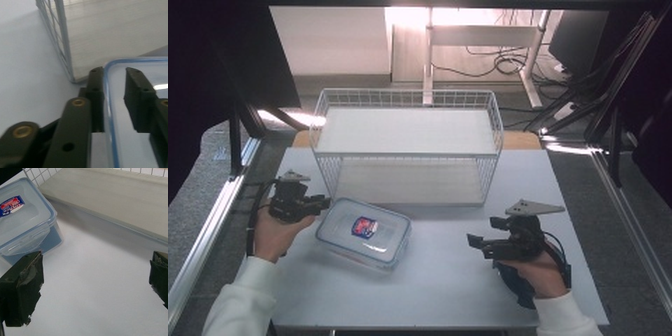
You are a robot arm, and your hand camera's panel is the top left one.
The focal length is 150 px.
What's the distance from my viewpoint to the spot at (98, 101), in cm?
Somewhere near 8.2 centimeters.

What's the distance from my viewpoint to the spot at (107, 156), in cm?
Somewhere near 18.0 centimeters.

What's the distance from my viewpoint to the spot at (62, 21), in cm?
Somewhere near 12.0 centimeters.

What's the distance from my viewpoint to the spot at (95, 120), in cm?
Somewhere near 8.3 centimeters.

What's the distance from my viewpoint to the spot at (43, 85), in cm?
Somewhere near 21.6 centimeters.

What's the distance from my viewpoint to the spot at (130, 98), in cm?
Somewhere near 9.5 centimeters.

